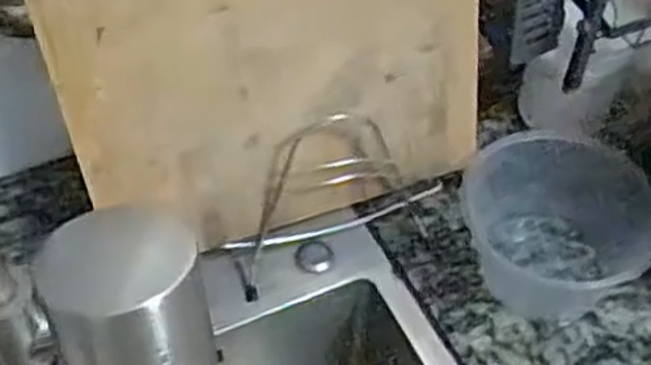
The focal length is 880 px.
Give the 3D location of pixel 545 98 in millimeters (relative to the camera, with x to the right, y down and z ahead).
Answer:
(179, -68, 711)

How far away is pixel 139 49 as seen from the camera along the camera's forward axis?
51.8cm

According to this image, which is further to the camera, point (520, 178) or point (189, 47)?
point (520, 178)

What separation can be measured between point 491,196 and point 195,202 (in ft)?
0.764

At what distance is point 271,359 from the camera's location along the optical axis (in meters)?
0.806

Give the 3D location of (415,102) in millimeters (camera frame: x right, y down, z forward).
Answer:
(63, -55, 609)

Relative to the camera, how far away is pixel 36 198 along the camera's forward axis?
2.224ft

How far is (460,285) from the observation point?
66.8 centimetres

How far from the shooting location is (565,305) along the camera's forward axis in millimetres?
639

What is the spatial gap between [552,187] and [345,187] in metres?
0.165

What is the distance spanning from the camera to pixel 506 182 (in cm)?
68.4

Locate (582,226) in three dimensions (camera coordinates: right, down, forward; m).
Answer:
(0.198, 0.034, 0.678)

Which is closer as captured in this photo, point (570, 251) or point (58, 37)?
point (58, 37)

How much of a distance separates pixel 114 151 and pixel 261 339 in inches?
12.13

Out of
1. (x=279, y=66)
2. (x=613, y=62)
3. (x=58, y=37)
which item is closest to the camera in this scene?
(x=58, y=37)

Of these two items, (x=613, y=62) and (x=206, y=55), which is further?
(x=613, y=62)

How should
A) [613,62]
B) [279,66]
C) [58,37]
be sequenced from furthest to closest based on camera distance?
[613,62] → [279,66] → [58,37]

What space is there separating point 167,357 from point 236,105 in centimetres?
25.2

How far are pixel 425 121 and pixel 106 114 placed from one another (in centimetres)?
21.9

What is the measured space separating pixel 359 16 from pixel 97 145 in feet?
0.599

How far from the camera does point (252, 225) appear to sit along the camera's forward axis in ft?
2.065

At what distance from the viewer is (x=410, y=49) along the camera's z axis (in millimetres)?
585

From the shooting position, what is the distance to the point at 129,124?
1.784 feet
